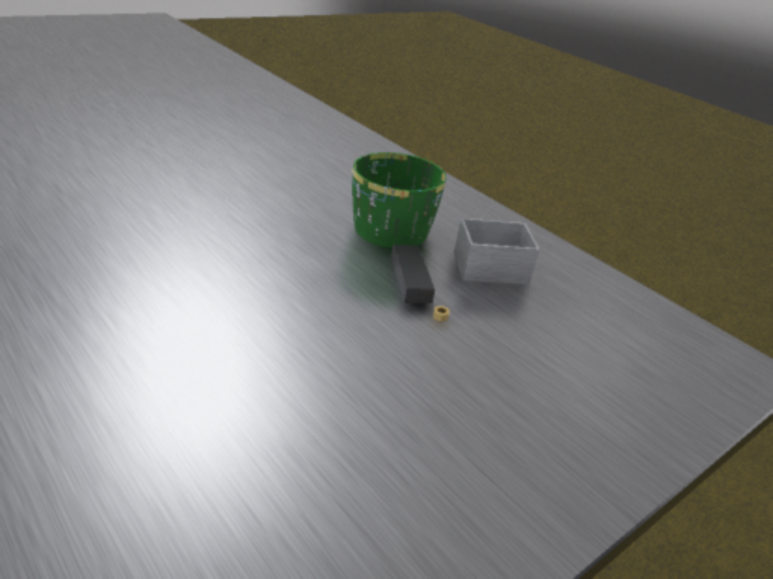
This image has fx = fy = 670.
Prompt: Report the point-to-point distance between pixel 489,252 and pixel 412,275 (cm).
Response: 10

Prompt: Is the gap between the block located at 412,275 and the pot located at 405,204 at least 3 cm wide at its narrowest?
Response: No

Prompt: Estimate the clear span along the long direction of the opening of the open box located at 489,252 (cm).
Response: 8

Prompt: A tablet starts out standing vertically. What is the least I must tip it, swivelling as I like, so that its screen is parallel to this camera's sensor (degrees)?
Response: 33

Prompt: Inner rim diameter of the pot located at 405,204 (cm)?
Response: 11

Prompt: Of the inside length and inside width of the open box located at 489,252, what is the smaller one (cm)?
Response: 6

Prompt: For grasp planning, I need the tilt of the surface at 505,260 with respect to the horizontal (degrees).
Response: 90

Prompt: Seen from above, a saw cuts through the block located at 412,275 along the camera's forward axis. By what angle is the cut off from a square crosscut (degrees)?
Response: 82

